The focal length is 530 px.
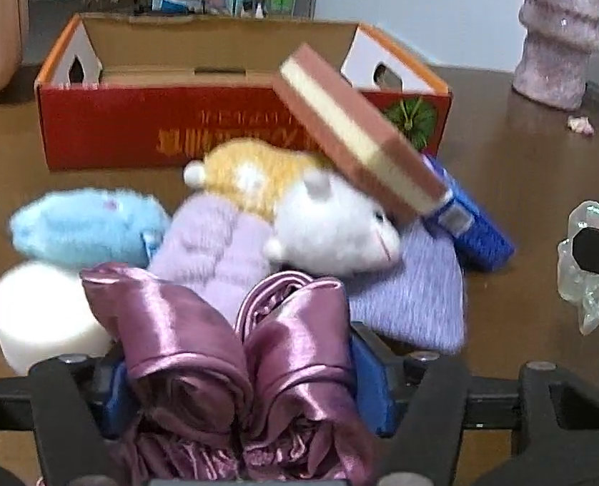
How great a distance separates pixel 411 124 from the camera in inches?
16.77

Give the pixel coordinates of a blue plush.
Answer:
(86, 225)

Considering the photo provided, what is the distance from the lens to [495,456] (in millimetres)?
228

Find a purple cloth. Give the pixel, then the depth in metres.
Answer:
(411,297), 0.259 metres

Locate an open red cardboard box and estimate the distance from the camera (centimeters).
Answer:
(239,90), 37.0 centimeters

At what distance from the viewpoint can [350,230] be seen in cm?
24.6

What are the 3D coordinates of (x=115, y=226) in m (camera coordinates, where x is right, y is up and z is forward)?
(-0.089, 0.007, 0.248)

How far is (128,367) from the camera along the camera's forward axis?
0.112 metres

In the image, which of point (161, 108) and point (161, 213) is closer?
point (161, 213)

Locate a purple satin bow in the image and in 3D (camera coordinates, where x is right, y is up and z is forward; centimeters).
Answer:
[232,354], at (-1.5, -2.5, 11.7)

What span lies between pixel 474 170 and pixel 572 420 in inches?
16.11

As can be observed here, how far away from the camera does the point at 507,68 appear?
1053mm

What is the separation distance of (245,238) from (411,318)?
9.1cm

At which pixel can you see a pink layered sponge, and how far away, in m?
(357, 133), 0.250 m

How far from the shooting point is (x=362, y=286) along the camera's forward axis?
0.875ft

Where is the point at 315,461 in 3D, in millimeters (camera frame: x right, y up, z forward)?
(5, -52, 120)

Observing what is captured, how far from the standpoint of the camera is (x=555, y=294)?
13.19 inches

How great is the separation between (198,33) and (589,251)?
18.73 inches

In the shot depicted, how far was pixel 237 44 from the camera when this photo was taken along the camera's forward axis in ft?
1.864

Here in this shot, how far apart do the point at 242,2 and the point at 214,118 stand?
2.025 metres

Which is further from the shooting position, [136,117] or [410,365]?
[136,117]

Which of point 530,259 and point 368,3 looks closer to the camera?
point 530,259

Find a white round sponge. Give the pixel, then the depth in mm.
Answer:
(39, 318), 221 mm
